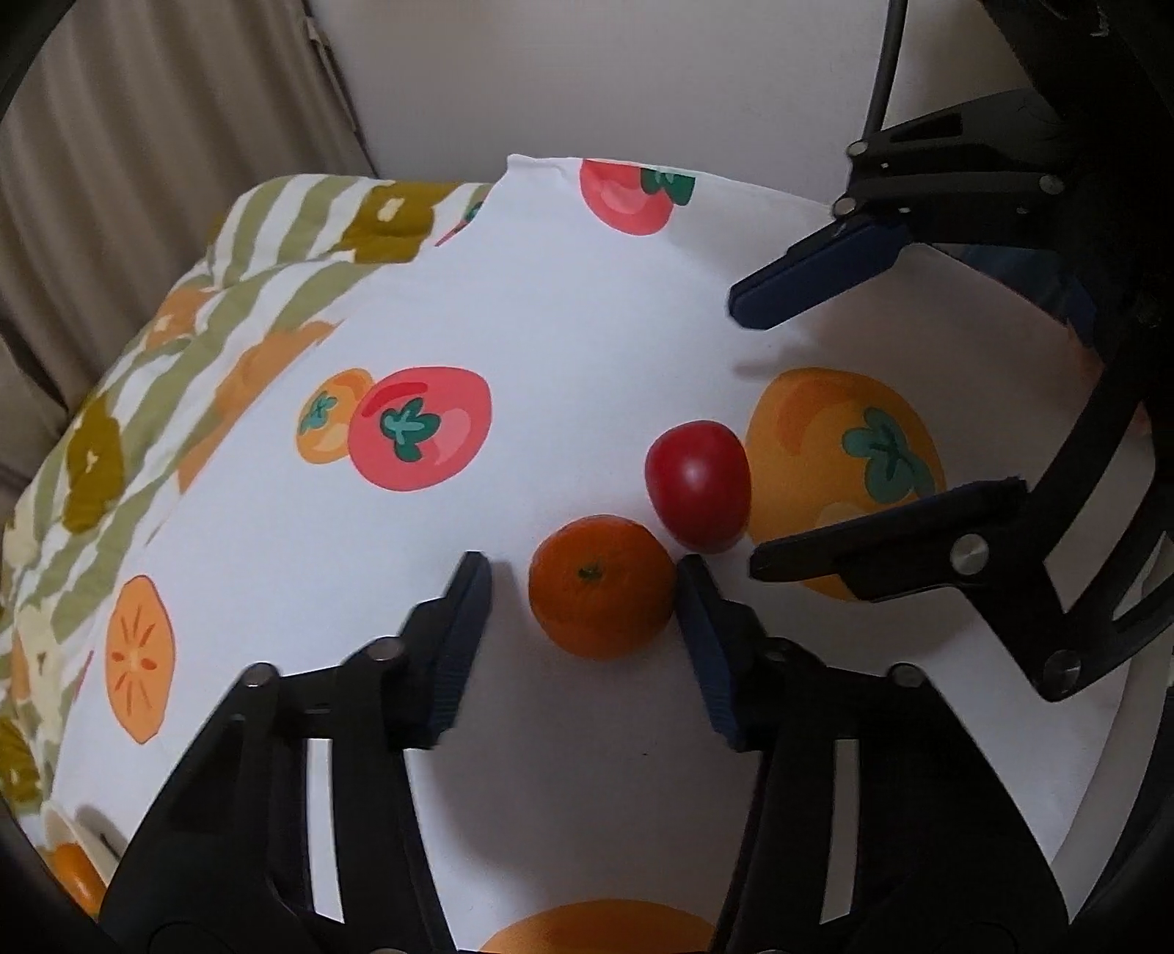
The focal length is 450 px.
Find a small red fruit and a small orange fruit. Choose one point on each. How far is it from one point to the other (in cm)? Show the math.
Small red fruit: pixel (695, 468), depth ≈ 11.6 cm
Small orange fruit: pixel (601, 574), depth ≈ 9.7 cm
Difference across the image ≈ 3.4 cm
Depth difference = 11.6 − 9.7 = 1.9 cm
Distance = √(difference across the image² + depth difference²) = √(3.4² + 1.9²) = 3.9 cm
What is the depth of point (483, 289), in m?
0.204
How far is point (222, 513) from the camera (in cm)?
15.3
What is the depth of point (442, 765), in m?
0.101
